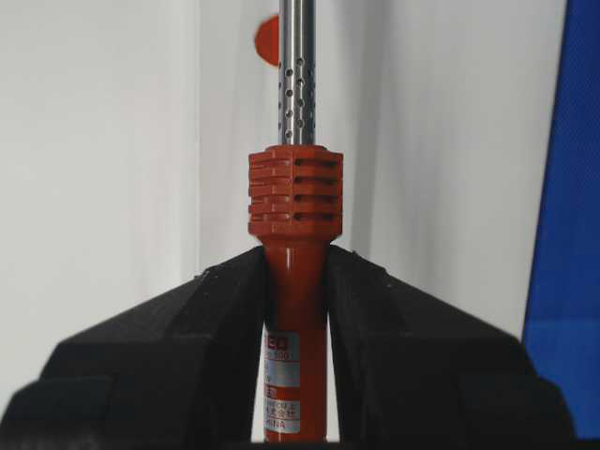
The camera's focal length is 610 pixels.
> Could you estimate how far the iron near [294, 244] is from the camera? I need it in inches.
Estimated at 5.9 inches.
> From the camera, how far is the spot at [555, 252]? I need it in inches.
I'd say 10.0 inches.
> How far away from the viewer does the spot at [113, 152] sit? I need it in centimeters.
Approximately 21.3 centimeters.
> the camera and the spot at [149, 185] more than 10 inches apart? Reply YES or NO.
NO
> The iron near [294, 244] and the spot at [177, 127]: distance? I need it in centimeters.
About 8.4 centimeters, straight-line.
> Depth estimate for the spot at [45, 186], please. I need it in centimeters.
The camera is 21.2 centimeters from the spot at [45, 186].
